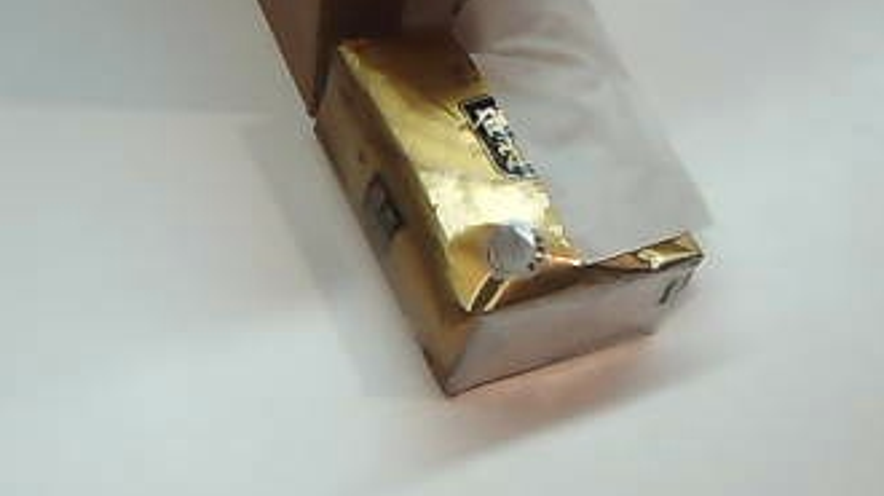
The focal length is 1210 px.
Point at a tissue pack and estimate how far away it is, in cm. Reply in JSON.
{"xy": [502, 298], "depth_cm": 43.1}
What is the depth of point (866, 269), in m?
0.536
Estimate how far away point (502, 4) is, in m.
0.482
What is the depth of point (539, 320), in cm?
45.0
